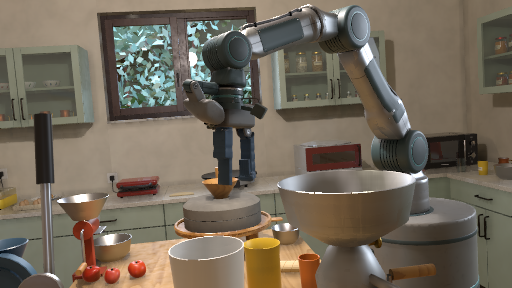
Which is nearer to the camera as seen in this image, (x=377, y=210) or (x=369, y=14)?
(x=377, y=210)

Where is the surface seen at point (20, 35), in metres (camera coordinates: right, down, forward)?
(-1.867, -0.860, 3.351)

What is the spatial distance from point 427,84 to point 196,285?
345.9 cm

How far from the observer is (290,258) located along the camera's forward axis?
5.254 feet

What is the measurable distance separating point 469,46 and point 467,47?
29mm

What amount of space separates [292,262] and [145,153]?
2.35 meters

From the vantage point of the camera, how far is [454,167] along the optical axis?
3.48m

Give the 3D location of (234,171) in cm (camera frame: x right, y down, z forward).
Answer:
(-17.5, 22.4, 344.3)

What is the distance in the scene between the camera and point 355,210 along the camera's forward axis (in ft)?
2.19

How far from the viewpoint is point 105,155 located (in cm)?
349.5

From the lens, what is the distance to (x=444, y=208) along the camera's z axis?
4.021 feet

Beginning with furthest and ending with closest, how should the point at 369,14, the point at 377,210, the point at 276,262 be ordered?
1. the point at 369,14
2. the point at 276,262
3. the point at 377,210

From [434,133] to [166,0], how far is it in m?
2.58

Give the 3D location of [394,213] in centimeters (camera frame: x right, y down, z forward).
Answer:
(22.5, 11.3, 68.7)

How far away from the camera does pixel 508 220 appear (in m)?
2.63

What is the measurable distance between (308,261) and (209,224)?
1.509 feet

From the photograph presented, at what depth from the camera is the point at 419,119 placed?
3.85 m

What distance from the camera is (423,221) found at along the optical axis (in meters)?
1.11

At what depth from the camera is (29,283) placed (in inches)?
23.34

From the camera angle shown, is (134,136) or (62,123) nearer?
(62,123)

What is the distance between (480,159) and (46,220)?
12.774ft

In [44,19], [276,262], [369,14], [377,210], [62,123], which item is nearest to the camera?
[377,210]

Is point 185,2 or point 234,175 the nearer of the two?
point 234,175
